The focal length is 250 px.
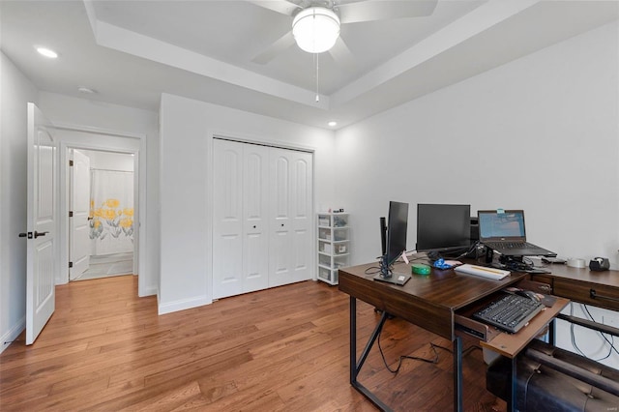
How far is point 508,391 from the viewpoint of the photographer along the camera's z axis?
115 centimetres

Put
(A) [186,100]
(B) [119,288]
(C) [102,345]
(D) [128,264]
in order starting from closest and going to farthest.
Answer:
(C) [102,345], (A) [186,100], (B) [119,288], (D) [128,264]

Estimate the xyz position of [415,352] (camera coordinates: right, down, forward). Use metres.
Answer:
(0.89, 1.23, 2.10)

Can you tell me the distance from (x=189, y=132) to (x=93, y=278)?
3130 mm

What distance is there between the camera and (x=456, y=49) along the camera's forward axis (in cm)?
208

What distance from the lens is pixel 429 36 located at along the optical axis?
2186 mm

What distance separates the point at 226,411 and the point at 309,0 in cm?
253

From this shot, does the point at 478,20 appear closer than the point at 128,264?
Yes

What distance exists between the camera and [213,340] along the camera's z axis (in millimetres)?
2281

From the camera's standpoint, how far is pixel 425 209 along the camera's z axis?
75.5 inches

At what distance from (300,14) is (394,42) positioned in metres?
1.15

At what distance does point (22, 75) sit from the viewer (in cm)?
246

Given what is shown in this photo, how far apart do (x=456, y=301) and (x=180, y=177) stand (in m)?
2.95

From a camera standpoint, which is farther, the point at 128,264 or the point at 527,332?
the point at 128,264

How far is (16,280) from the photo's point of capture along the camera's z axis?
235cm

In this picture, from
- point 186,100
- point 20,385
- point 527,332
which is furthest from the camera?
point 186,100

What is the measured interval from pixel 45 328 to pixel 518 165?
4735 millimetres

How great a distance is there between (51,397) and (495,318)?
265cm

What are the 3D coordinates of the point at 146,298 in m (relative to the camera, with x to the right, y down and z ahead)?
(-2.15, 1.22, 3.29)

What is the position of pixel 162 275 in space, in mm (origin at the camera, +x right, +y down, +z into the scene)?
(-1670, 783, 2826)

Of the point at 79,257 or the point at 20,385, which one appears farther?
the point at 79,257

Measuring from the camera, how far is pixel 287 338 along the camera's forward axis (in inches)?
91.0

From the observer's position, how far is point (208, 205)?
123 inches
